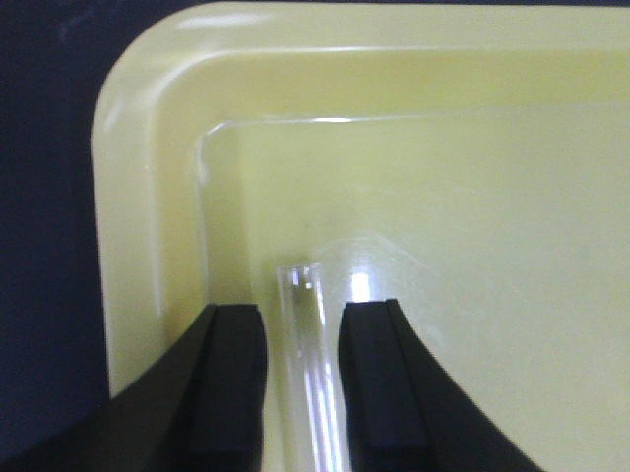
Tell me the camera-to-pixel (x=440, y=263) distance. roughly 0.177 metres
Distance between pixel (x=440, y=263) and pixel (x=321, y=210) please roughly 0.048 metres
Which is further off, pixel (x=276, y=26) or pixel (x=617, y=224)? pixel (x=617, y=224)
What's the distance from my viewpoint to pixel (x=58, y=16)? roughly 0.156 metres
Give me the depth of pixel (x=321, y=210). roughly 0.169 metres
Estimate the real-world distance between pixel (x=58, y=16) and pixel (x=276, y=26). roughly 0.073 metres
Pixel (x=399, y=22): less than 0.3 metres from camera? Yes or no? yes
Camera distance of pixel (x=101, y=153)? roughly 0.128 metres
